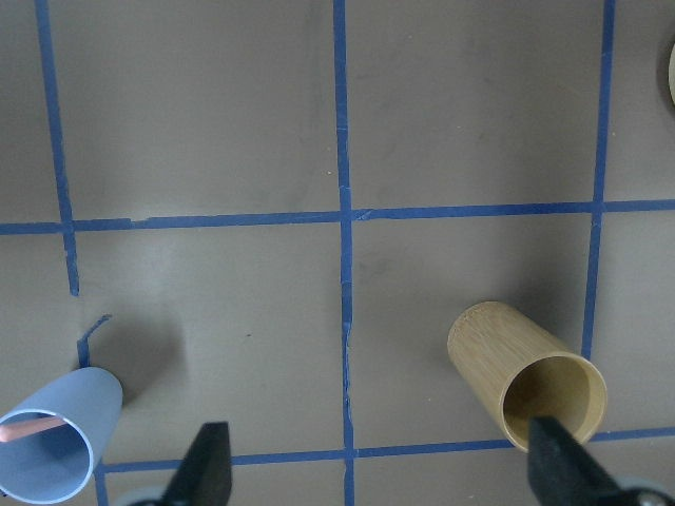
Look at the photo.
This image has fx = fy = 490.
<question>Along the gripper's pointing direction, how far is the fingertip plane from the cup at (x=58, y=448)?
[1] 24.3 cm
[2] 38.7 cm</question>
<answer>1</answer>
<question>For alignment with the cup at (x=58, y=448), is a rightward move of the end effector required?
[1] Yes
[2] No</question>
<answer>2</answer>
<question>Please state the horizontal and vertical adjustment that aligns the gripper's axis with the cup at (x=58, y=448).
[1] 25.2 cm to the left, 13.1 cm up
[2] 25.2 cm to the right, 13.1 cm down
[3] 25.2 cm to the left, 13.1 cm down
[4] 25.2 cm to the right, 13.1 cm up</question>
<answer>3</answer>
